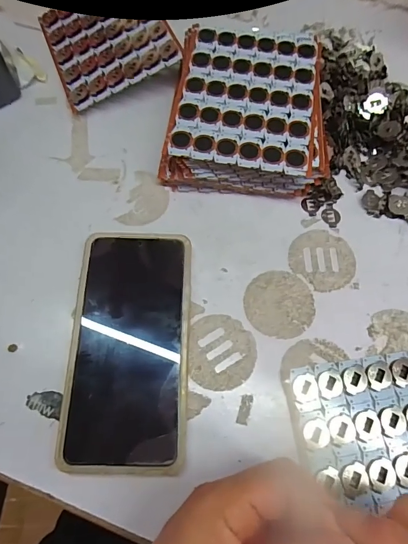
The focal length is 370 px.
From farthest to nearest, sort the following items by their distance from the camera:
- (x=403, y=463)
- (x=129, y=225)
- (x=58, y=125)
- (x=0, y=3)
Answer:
(x=0, y=3) > (x=58, y=125) > (x=129, y=225) > (x=403, y=463)

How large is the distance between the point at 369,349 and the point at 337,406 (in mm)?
51

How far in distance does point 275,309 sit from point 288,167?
11.0cm

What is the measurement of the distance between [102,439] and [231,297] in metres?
0.13

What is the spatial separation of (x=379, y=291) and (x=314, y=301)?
0.05m

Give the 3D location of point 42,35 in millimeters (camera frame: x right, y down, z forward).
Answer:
(-170, -248, 385)

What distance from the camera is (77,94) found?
342 mm

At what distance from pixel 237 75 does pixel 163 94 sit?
3.16 inches

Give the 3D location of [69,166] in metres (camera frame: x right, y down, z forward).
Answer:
(-0.120, -0.094, 0.327)

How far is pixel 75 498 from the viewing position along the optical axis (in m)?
0.23

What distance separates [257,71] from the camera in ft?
1.06

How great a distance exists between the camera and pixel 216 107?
306 millimetres

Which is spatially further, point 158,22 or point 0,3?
point 0,3

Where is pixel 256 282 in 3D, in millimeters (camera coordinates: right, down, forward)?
(41, 8, 292)

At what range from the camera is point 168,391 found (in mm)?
247

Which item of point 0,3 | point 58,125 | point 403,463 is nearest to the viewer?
point 403,463

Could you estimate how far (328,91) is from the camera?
1.119ft

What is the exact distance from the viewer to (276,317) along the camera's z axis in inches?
11.11

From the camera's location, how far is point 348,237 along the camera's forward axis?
309 millimetres

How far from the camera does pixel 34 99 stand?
354 mm

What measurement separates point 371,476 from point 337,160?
0.25m

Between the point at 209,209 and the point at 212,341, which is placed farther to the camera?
the point at 209,209

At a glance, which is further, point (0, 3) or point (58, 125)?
point (0, 3)
